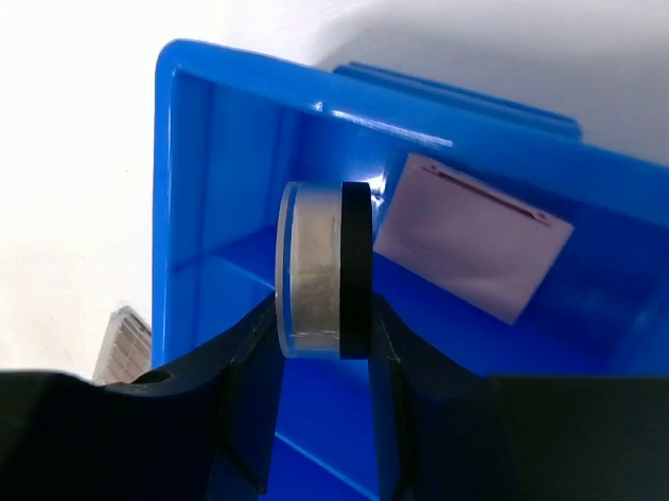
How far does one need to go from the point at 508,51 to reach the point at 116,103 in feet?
0.833

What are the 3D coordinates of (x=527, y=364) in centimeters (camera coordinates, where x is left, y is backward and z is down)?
(-7.9, -16.9, 4.7)

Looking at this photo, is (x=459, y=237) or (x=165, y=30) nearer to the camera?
(x=459, y=237)

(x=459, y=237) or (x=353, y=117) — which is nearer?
(x=353, y=117)

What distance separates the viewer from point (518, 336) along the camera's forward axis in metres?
0.180

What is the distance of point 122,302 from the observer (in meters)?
0.361

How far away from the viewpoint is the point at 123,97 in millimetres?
282

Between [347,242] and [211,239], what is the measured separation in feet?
0.297

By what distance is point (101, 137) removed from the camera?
306 mm

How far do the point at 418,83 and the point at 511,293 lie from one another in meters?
0.100

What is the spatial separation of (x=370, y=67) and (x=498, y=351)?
0.137 m

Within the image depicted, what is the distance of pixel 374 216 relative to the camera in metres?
0.213

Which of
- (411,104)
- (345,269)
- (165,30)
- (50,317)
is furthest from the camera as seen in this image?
(50,317)

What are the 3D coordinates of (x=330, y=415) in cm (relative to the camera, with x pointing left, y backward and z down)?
(0.2, -22.9, 9.1)

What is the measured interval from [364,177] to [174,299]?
0.108 m

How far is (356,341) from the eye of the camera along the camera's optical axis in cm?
13.1

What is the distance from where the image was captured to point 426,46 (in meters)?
0.177

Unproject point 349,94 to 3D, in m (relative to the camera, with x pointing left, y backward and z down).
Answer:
(-0.004, -0.114, -0.043)

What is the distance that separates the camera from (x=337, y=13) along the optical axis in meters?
0.192

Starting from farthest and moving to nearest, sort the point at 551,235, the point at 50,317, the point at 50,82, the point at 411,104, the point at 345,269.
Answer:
the point at 50,317 > the point at 50,82 > the point at 551,235 > the point at 345,269 > the point at 411,104

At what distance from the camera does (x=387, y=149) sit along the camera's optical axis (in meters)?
0.200
